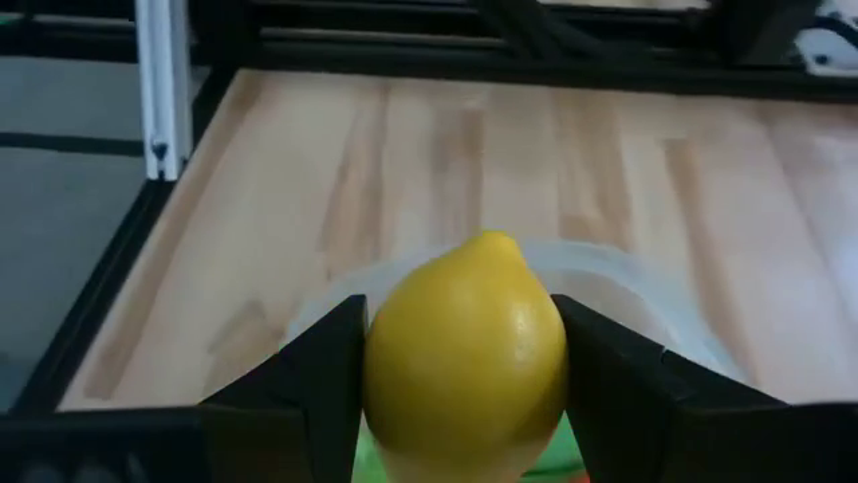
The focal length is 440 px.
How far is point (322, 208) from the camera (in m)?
0.26
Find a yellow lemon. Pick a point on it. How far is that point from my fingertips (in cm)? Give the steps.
Where the fingertips would meet: pixel (470, 315), depth ≈ 10.9 cm
Yellow lemon: pixel (465, 361), depth ≈ 8.0 cm
Ahead = object depth - fingertip depth = 8.0 - 10.9 = -2.9 cm
Right of the fingertips ≈ -0.4 cm
Down from the fingertips ≈ 0.4 cm
Straight-line distance = √(ahead² + right² + down²) = √((-2.9)² + (-0.4)² + 0.4²) = 3.0 cm
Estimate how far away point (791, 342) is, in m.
0.21
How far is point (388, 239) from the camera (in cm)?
24.3
